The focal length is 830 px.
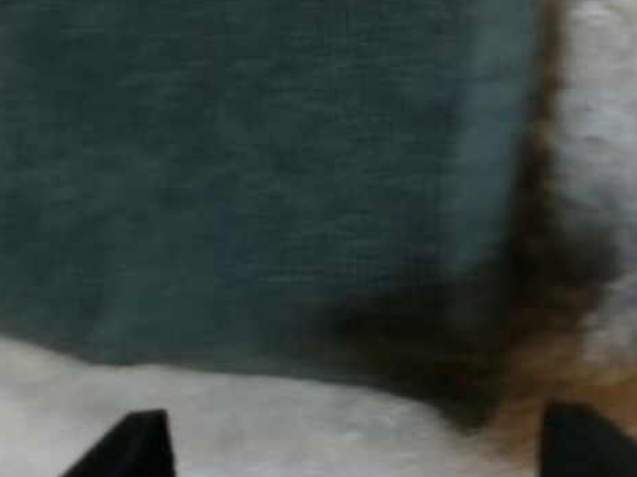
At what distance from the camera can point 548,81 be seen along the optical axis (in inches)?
5.85

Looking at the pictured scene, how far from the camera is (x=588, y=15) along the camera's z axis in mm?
144

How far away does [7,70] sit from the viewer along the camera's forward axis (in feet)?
0.70

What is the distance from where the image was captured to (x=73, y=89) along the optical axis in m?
0.21
